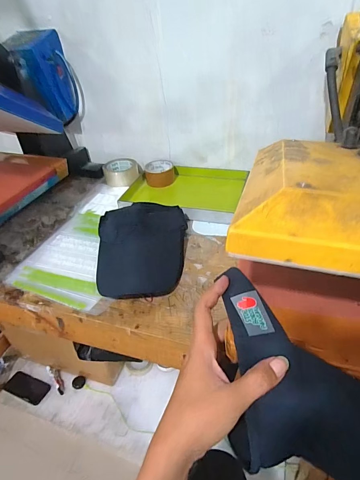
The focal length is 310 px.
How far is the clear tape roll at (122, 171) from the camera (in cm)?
92.5
